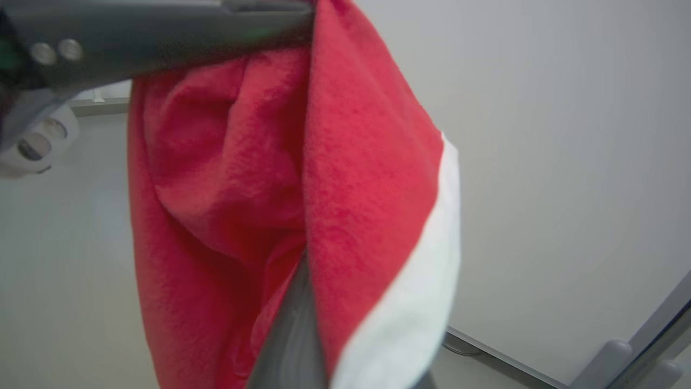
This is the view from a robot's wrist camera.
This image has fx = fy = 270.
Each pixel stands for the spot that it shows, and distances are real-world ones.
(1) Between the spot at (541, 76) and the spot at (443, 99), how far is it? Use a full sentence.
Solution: The estimated distance from the spot at (541, 76) to the spot at (443, 99) is 6.1 in.
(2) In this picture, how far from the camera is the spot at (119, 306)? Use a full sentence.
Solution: From where the picture was taken, the spot at (119, 306) is about 24.7 in away.
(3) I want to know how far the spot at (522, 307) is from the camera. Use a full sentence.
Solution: Measured from the camera, the spot at (522, 307) is 21.6 in away.
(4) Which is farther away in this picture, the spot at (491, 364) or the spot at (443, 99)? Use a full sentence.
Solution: In this photo, of the spot at (491, 364) and the spot at (443, 99), the more distant one is the spot at (491, 364).
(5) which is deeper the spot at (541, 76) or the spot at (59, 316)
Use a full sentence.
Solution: Of the spot at (541, 76) and the spot at (59, 316), the more remote from the camera is the spot at (59, 316).
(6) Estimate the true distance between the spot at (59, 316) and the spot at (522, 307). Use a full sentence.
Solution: Between the spot at (59, 316) and the spot at (522, 307), the distance is 41.0 in.
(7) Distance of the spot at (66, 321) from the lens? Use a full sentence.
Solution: The camera is separated from the spot at (66, 321) by 22.3 in.
